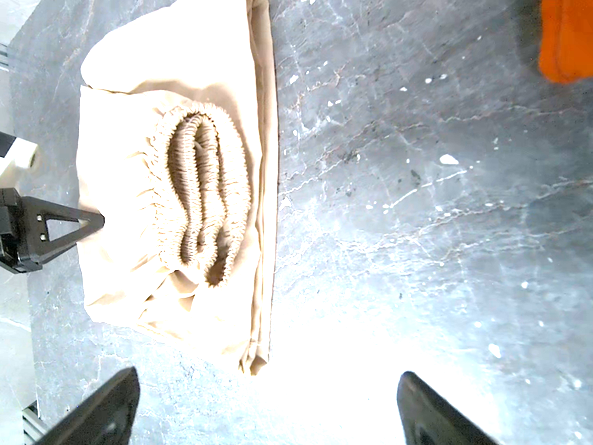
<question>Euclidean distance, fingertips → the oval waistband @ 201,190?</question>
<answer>About 16.0 cm</answer>
